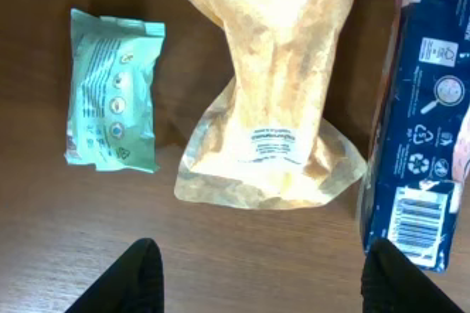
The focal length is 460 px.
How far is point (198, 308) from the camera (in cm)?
37.1
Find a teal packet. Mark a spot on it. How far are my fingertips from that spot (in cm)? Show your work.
Where the fingertips would meet: at (276, 264), depth: about 9.5 cm
Teal packet: at (118, 43), depth: about 32.2 cm
Forward = object depth - fingertip depth = 32.2 - 9.5 = 22.7 cm
Right of the fingertips: about -11.3 cm
Down from the fingertips: about -7.5 cm
Distance = sqrt(forward^2 + right^2 + down^2) = sqrt(22.7^2 + (-11.3)^2 + (-7.5)^2) = 26.4 cm
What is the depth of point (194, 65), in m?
0.357
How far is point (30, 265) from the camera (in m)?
0.385
